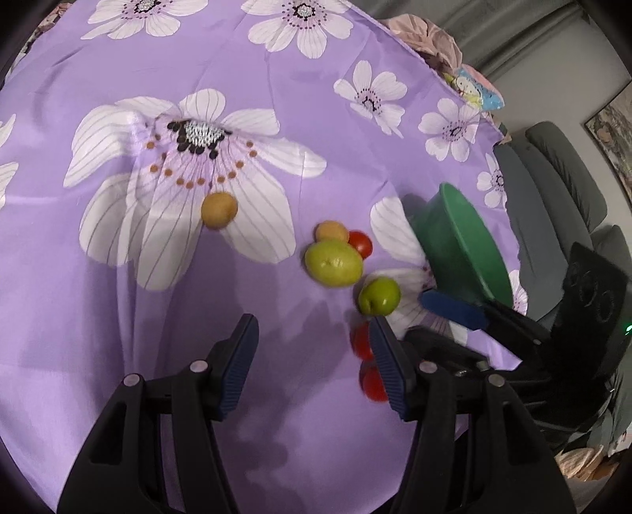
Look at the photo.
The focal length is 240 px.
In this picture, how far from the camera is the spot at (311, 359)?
~15.7 centimeters.
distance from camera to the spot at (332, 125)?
~32.9 centimeters.
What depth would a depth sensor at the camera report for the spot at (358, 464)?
~12.5 centimeters.
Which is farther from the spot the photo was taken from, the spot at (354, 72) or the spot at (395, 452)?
The spot at (354, 72).
